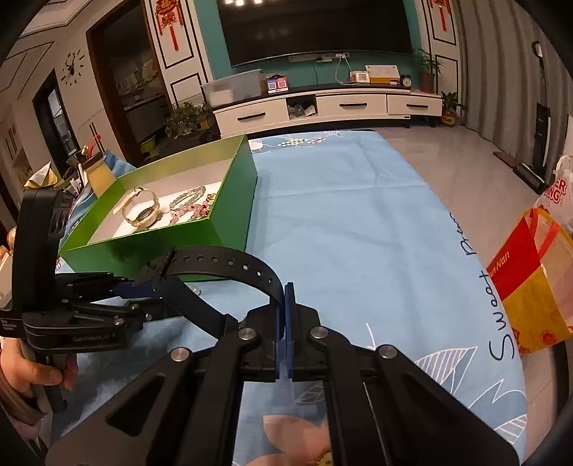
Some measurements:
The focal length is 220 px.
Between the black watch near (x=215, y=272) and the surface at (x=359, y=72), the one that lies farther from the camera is the surface at (x=359, y=72).
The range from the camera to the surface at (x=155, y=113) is 107.8in.
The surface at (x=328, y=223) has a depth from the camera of 9.3in.
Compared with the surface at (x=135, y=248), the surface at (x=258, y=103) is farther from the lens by 52.7in.
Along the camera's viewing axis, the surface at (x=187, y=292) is 4.4in out.
